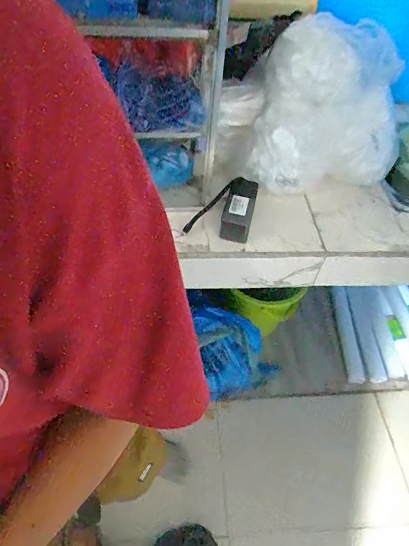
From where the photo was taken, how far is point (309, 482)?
1247 millimetres

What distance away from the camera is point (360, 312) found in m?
1.49

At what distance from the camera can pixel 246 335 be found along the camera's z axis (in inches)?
46.58

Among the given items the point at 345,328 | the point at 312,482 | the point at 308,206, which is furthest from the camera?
the point at 345,328

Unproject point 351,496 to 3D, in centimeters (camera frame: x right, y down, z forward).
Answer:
(46.6, 70.4, 120.2)

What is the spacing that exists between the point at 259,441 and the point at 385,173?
0.97 meters

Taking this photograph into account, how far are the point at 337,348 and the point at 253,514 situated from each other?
25.34 inches

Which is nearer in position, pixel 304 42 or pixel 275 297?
pixel 304 42

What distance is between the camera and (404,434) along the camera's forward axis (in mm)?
1335

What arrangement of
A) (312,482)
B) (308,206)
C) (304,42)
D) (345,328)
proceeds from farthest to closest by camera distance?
(345,328), (312,482), (308,206), (304,42)

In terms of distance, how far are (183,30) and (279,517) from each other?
4.365 feet

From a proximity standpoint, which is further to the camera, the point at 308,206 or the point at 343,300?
the point at 343,300

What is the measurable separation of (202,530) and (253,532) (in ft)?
0.59

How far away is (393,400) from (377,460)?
24.9 centimetres

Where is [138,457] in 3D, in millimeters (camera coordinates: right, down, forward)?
(-103, 291, 597)

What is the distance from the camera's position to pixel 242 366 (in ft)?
3.87

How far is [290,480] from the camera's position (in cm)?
125.8

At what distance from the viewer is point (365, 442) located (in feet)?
4.22

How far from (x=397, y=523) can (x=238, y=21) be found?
144.2 cm

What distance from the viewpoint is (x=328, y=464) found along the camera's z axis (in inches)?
49.59

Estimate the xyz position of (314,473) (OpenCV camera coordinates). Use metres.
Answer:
(0.365, 0.662, 1.256)

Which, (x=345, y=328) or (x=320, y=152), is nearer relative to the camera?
(x=320, y=152)

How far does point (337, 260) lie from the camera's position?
28.27 inches
